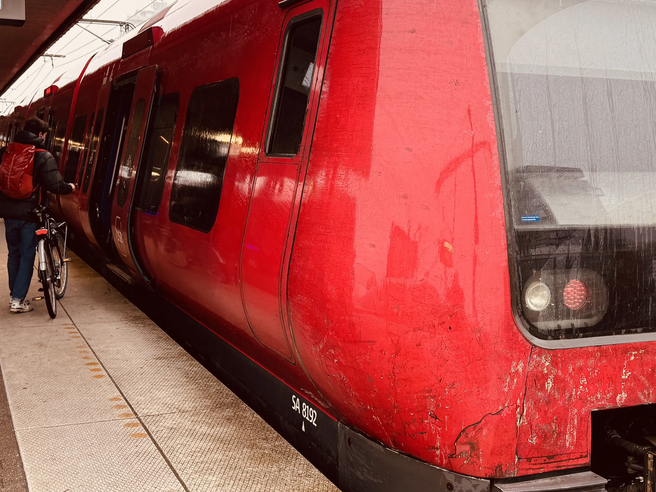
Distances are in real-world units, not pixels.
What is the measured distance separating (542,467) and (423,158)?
44.6 inches

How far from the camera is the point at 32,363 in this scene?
6.01 metres

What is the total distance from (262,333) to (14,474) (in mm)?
1349

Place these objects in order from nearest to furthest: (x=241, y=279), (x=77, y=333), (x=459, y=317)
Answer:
(x=459, y=317) → (x=241, y=279) → (x=77, y=333)

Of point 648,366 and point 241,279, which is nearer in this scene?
point 648,366

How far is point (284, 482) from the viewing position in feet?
12.6

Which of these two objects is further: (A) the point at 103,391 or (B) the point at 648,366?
(A) the point at 103,391

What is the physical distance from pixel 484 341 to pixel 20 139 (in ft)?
20.2

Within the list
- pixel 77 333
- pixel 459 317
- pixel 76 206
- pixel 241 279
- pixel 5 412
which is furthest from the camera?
pixel 76 206

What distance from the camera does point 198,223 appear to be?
4.94 meters

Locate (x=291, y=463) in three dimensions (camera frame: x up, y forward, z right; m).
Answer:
(-1.04, 4.07, -0.17)

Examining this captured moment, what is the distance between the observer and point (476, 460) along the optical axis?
282cm

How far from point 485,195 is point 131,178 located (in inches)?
192

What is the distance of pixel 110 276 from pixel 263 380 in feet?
19.9

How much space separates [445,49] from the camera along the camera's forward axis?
9.56 feet

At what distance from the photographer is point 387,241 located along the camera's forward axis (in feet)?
9.48

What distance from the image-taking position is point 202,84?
208 inches

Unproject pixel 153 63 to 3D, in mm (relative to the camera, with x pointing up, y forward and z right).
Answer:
(1525, 6894, -1450)

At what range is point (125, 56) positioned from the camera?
8.20 m

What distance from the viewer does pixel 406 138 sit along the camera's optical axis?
2884mm

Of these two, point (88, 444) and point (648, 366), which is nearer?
point (648, 366)

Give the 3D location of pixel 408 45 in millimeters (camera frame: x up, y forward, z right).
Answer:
(716, 2929, 287)

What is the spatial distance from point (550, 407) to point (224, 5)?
10.9ft
